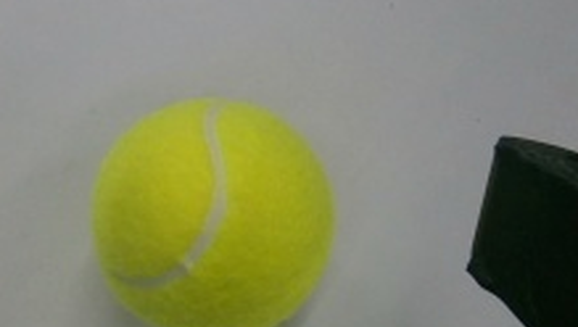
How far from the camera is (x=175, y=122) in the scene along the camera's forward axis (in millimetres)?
138

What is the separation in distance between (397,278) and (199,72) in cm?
10.1

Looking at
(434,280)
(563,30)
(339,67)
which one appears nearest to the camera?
(434,280)

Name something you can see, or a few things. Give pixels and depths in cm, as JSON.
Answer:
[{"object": "tennis ball", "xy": [212, 220], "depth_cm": 12.6}]

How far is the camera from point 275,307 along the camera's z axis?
0.452 ft

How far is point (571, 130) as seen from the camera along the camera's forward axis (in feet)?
0.796

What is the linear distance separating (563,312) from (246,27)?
0.168 m

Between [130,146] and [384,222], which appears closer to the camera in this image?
[130,146]

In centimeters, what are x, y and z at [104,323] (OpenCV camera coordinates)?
(-5.7, 4.9, 16.7)

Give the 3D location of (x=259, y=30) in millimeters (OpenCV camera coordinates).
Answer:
(-12, -51, 227)

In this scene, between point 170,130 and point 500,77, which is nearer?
point 170,130

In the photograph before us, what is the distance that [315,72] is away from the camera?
0.225m

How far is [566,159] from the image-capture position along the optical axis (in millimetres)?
93

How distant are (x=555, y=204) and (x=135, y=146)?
0.292 ft

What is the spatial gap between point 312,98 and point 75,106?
0.087 m

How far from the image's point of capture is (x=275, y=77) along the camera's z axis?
0.721 feet

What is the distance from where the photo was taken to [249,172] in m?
0.132

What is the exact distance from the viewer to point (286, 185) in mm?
136
